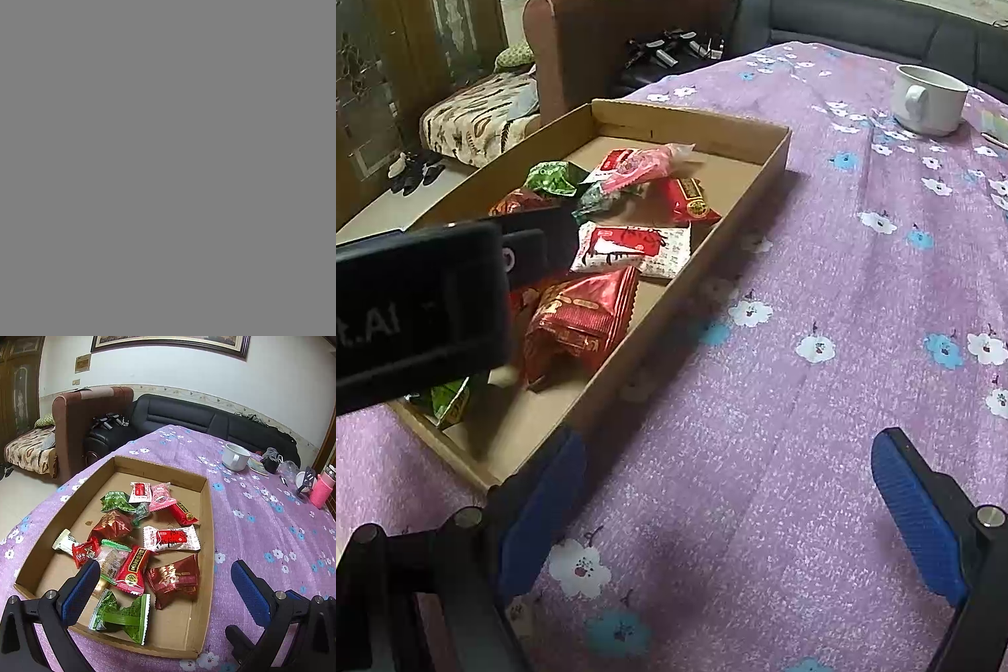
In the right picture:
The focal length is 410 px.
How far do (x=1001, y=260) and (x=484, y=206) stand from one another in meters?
0.40

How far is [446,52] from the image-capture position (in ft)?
7.05

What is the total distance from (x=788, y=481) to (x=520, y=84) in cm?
247.9

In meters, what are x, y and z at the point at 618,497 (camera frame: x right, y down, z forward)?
(-0.023, 0.066, 0.158)

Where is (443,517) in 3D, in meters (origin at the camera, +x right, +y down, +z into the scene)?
(-0.108, 0.083, 0.153)

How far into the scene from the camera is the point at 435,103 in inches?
91.63

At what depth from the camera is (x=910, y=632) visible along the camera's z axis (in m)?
0.10

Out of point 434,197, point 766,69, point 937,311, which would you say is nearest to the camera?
point 937,311

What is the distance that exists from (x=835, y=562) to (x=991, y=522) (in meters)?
0.08

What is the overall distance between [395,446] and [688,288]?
7.18 inches

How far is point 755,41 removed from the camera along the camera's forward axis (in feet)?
4.21

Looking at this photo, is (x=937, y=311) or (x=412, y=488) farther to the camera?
(x=937, y=311)

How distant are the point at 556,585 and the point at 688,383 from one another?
109 millimetres

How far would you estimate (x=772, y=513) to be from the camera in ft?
0.48

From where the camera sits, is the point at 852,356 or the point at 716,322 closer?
the point at 852,356

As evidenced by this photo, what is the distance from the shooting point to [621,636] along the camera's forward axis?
12.0 centimetres

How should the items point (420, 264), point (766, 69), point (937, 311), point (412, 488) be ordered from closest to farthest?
point (420, 264) → point (412, 488) → point (937, 311) → point (766, 69)

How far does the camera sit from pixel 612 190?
0.823 feet

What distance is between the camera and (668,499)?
15.6 cm

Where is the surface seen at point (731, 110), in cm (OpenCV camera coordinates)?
(5.6, -23.6, 37.7)

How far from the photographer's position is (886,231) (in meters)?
0.24

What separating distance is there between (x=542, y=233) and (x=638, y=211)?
19.0cm

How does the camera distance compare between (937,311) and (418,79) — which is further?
(418,79)
